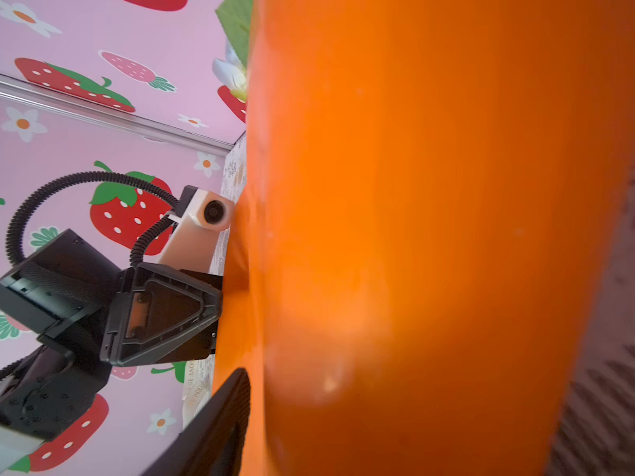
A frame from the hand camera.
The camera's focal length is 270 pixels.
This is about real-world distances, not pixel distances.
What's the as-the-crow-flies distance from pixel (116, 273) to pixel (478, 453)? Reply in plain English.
A straight line from pixel (116, 273) to pixel (478, 453) would be 12.0 inches long.

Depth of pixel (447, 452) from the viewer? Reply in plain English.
The distance between the lens and pixel (447, 452) is 2.5 inches.

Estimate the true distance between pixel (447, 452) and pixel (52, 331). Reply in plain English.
distance from pixel (447, 452) to pixel (52, 331) is roughly 12.2 inches

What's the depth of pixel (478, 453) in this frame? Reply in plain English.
Looking through the camera, pixel (478, 453) is about 2.4 inches away.

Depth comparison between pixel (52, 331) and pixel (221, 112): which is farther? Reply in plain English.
Ranking pixel (52, 331) and pixel (221, 112) by depth, the farther comes out as pixel (221, 112).

